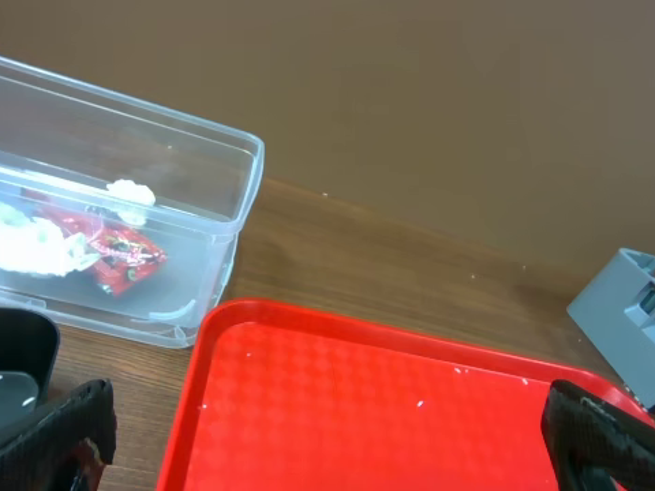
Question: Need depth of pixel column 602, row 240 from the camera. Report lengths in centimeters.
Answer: Roughly 66.0 centimeters from the viewpoint.

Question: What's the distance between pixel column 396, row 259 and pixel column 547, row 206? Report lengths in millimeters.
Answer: It's about 266 millimeters.

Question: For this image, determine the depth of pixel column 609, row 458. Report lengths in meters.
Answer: 0.073 meters.

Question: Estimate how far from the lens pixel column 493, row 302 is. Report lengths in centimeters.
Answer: About 52.6 centimeters from the camera.

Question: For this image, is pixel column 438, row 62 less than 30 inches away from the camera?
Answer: yes

